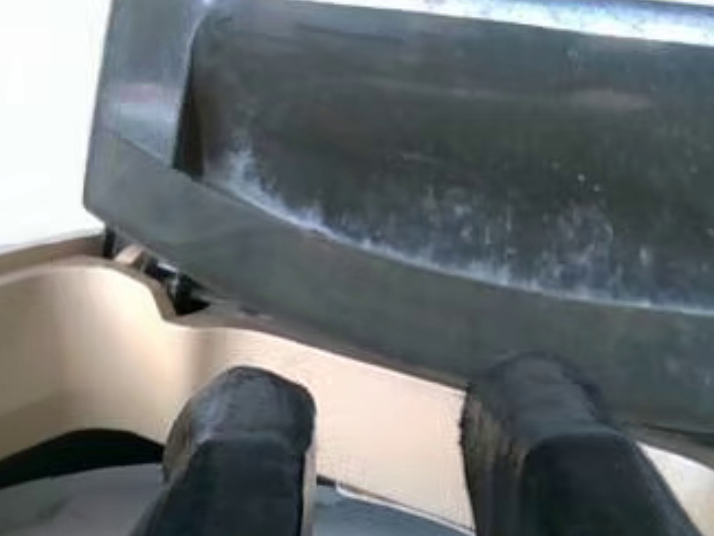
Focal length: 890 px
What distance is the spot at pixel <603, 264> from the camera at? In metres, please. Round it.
About 0.39 metres.
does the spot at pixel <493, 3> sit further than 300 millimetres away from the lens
Yes.
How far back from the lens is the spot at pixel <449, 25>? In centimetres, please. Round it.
About 41 centimetres.
